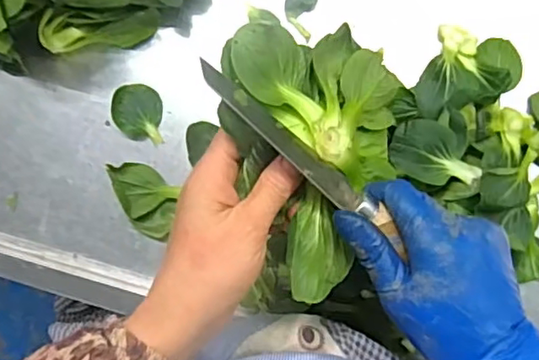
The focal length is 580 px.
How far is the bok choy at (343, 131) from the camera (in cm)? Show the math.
Edges: (252, 13), (335, 286)
Physical size ≈ 17.2 cm
Size in the image = √((335 − 252)² + (286 − 13)²) = 285 px
Distance = focal length × physical size ÷ size in the image = 580 × 17.2 ÷ 285 = 35.0 cm
